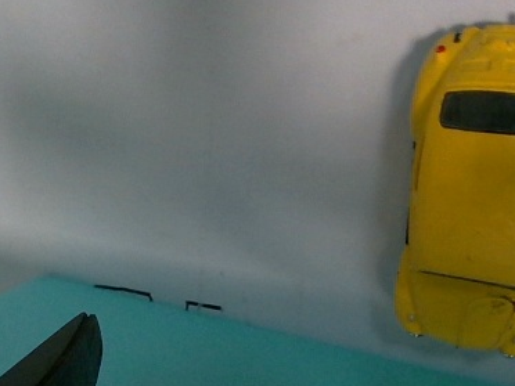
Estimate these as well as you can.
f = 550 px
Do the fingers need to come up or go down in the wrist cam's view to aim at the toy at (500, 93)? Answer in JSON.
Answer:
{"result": "up"}
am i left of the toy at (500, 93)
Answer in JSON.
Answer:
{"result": true}
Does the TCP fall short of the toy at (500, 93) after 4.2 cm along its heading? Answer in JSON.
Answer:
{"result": true}
